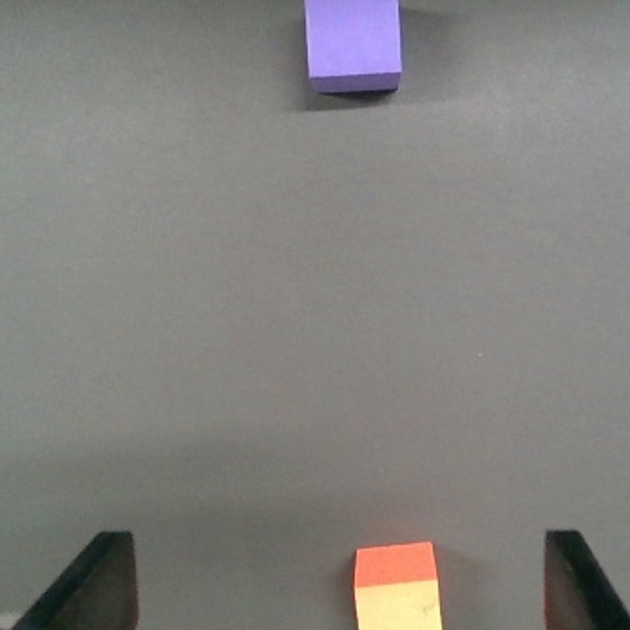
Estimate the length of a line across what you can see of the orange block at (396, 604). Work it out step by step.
Actual span ≈ 5.9 cm
Endpoints: (358, 609), (439, 600)
Span in the image = √((439 - 358)² + (609 - 600)²) = 81 px
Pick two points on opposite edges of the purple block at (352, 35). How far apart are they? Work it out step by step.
Actual span ≈ 6.1 cm
Endpoints: (306, 39), (398, 33)
Span in the image = √((398 - 306)² + (39 - 33)²) = 92 px
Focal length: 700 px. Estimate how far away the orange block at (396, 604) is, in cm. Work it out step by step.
Depth = focal length · actual span / span in the image = 700 · 5.9 / 81 = 51.0 cm
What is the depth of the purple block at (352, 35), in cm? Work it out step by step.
Depth = focal length · actual span / span in the image = 700 · 6.1 / 92 = 46.4 cm
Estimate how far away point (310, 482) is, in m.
0.555
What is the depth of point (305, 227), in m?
0.531
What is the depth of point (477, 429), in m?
0.549
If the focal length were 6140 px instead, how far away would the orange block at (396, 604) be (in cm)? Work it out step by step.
Depth = focal length · actual span / span in the image = 6140 · 5.9 / 81 = 447.2 cm
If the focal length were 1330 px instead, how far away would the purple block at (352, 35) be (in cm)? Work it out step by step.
Depth = focal length · actual span / span in the image = 1330 · 6.1 / 92 = 88.2 cm
